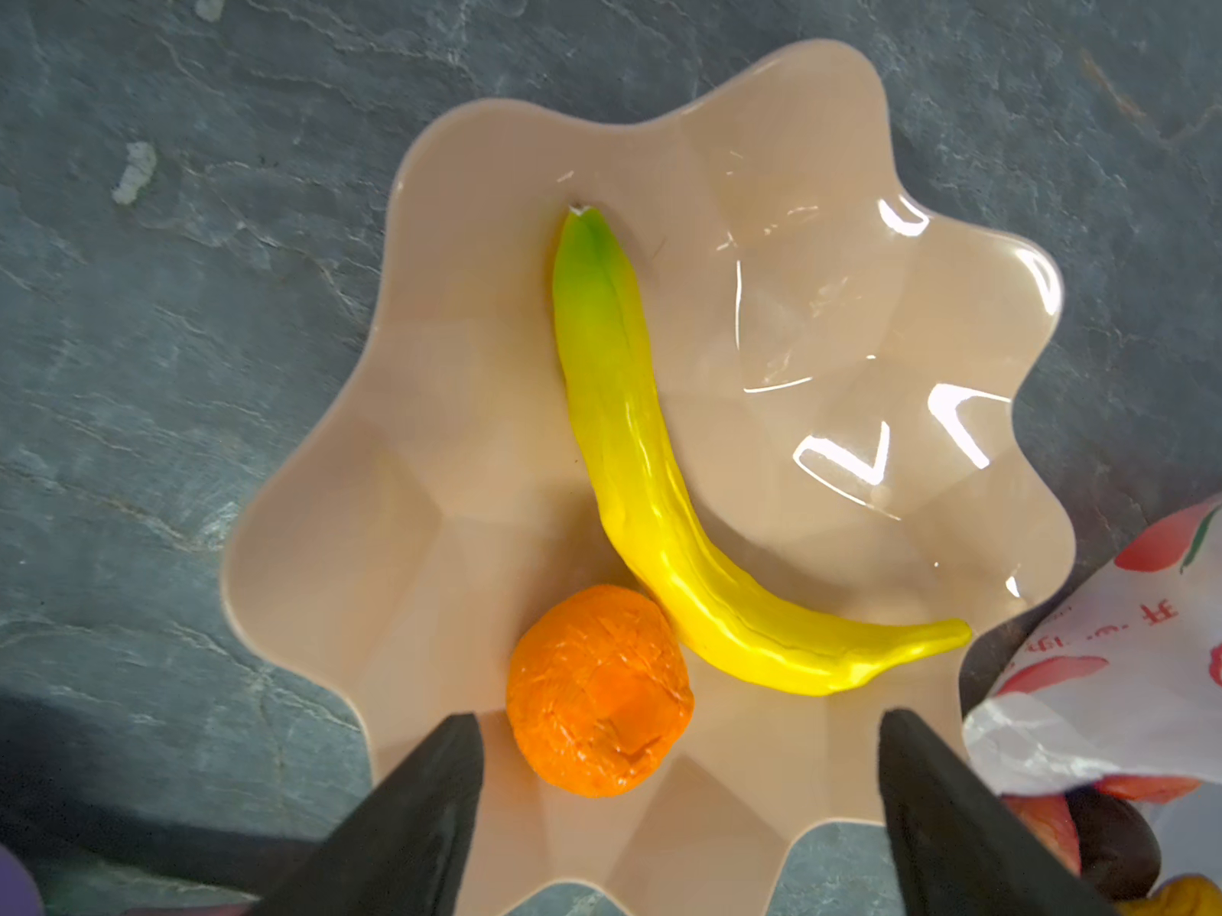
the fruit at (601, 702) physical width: 5.5 centimetres
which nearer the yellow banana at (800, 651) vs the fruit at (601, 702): the fruit
